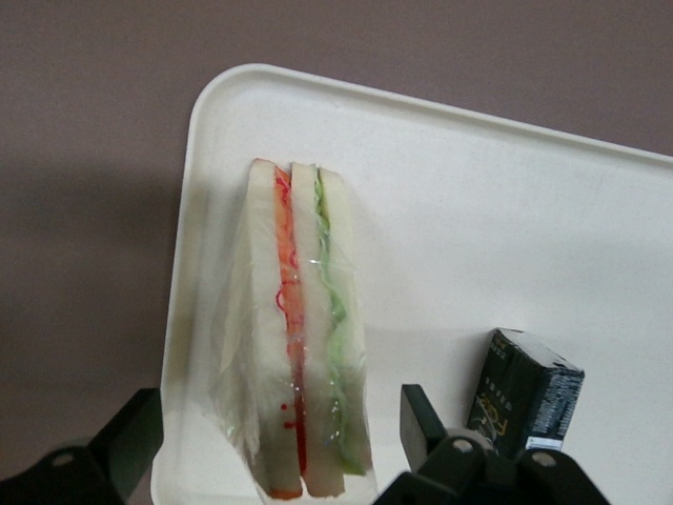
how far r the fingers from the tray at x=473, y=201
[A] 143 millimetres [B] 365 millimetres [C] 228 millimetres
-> [A]
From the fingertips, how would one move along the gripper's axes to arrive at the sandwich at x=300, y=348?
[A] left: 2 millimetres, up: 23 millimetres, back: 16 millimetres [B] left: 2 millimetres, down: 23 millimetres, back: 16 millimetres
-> [A]
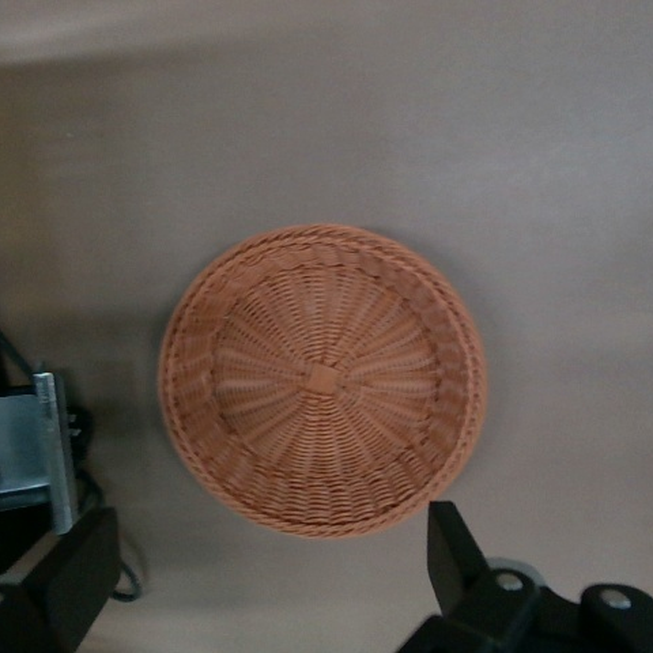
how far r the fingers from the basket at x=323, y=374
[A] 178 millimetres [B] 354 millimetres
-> [B]
